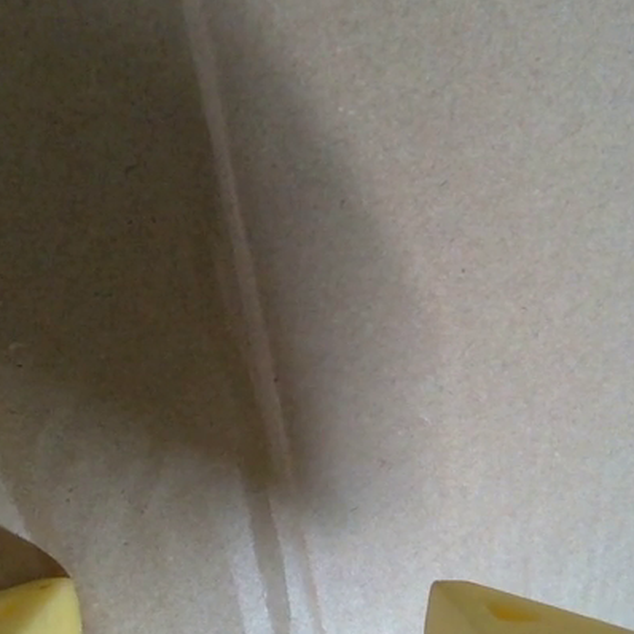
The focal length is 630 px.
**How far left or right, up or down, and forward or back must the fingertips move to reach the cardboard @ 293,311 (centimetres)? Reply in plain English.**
To get to the cardboard: 1 centimeter to the right, 4 centimeters up and 2 centimeters forward.

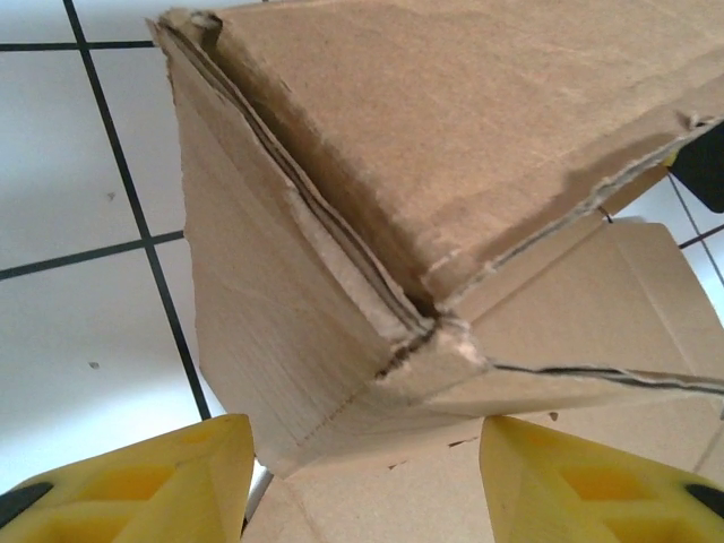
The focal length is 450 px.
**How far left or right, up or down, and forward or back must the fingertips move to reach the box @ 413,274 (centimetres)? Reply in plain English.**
To get to the box @ 413,274: 0 centimeters to the right, 5 centimeters up and 2 centimeters back.

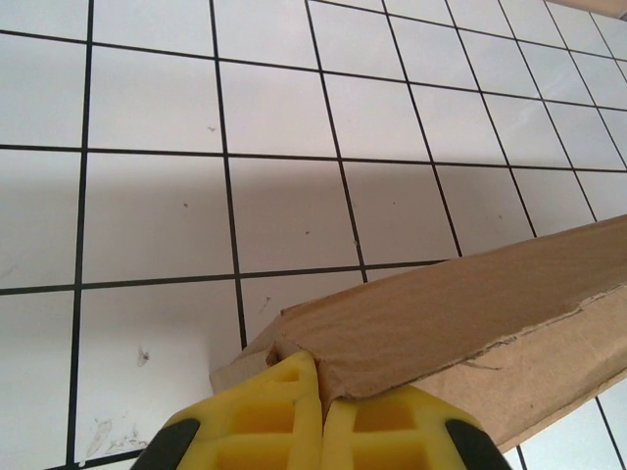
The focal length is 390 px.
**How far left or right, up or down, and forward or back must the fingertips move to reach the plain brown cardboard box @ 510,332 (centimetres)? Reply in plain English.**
To get to the plain brown cardboard box @ 510,332: 5 centimeters to the right, 0 centimeters up and 1 centimeter forward.

